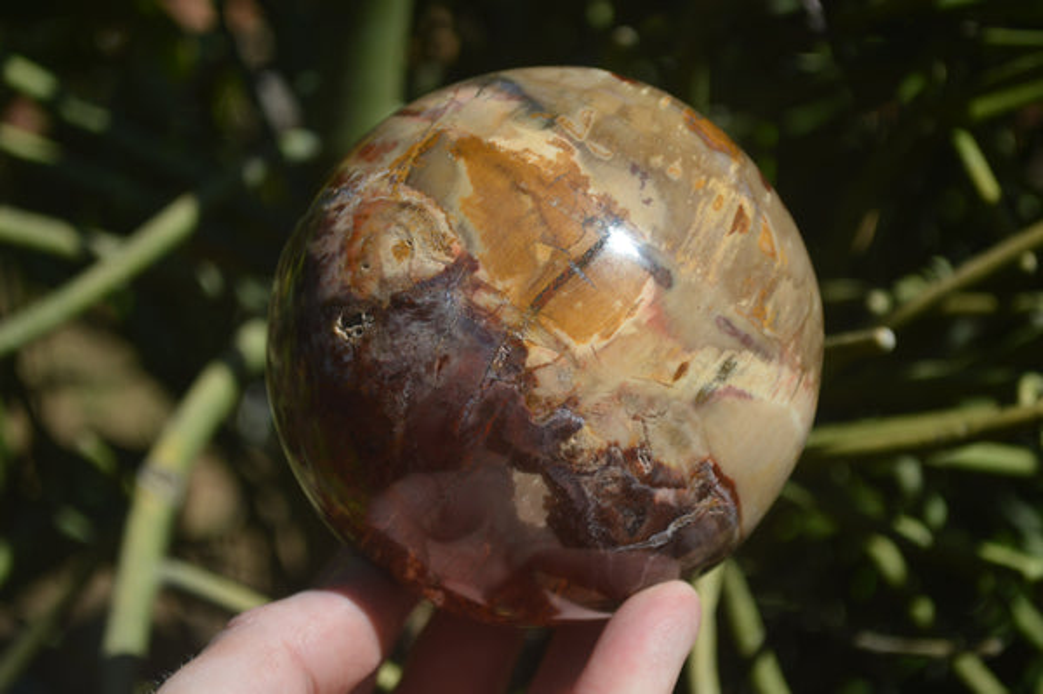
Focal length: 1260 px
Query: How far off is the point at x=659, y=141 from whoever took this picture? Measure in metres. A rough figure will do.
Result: Approximately 0.25 metres.
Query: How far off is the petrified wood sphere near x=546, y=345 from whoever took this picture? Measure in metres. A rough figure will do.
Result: Approximately 0.24 metres.
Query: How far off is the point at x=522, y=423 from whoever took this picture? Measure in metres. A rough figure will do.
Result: Approximately 0.24 metres.
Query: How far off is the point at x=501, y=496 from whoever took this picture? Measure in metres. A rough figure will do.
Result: Approximately 0.24 metres.
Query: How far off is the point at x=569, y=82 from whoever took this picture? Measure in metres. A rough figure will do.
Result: Approximately 0.27 metres.
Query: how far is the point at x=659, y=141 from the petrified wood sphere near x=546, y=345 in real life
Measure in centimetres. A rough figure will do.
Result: Close to 5 centimetres.
